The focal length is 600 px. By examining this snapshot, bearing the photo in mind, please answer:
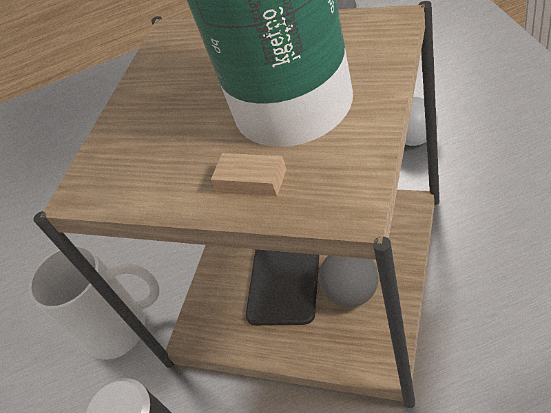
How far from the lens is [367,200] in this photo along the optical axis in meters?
0.36

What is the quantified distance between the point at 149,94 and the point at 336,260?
0.731 feet

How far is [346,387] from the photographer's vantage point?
53.8cm

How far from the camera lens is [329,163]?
1.273 feet

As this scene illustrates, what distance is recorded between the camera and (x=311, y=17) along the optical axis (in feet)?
1.12

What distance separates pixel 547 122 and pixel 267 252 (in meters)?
0.36

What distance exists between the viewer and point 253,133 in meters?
0.41

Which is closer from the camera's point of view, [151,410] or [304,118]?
[304,118]

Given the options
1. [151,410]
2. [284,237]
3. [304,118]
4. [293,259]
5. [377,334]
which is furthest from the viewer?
[293,259]

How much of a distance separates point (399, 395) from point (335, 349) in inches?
2.82

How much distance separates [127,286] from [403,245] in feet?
1.03

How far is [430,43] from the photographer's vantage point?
491 millimetres

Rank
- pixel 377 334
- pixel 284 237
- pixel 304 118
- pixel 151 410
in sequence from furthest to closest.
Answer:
pixel 377 334
pixel 151 410
pixel 304 118
pixel 284 237

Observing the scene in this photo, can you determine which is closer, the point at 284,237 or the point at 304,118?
the point at 284,237

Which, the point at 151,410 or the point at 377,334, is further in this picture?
the point at 377,334

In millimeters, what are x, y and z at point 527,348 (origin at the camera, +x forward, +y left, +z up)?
(534, -225, -127)

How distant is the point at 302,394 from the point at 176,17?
219.4 cm

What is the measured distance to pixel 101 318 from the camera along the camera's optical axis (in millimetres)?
580

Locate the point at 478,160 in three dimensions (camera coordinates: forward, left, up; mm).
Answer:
(679, -231, 53)

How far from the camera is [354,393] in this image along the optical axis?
21.48 inches

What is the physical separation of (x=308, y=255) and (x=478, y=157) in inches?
9.16

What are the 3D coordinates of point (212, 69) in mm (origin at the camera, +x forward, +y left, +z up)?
(481, 51, 110)

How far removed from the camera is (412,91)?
0.43 meters
